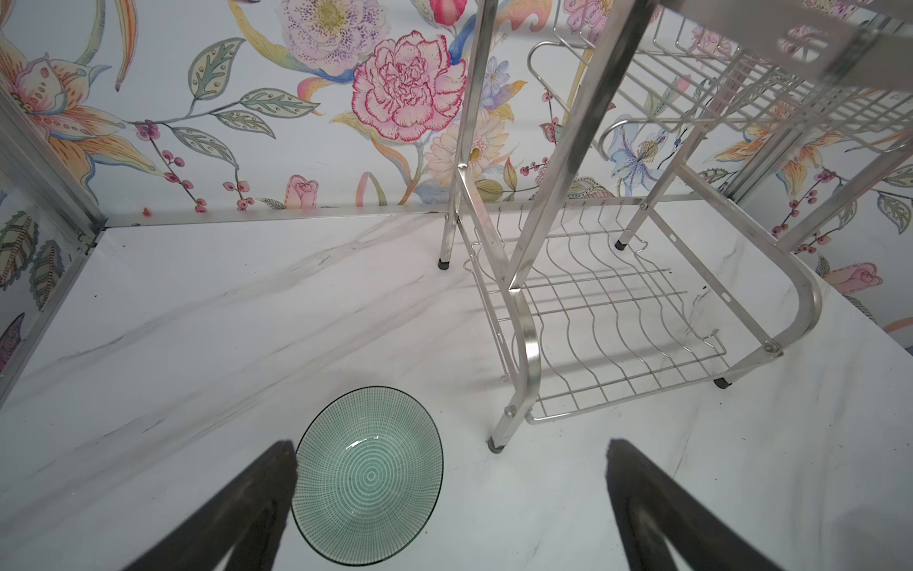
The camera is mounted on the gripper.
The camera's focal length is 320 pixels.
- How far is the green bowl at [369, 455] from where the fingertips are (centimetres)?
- Close to 22.7cm.
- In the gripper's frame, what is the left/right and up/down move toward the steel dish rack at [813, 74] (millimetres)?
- The in-plane displacement from the gripper axis to the steel dish rack at [813, 74] amounts to 102mm right and 95mm up.
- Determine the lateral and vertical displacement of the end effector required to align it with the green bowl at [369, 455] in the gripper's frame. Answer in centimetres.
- In the gripper's frame, pointing the fingers straight at the green bowl at [369, 455] calls for a shift of 7.1cm left and 17.3cm down.
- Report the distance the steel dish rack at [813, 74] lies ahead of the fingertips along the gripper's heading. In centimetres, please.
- Close to 4.1cm.
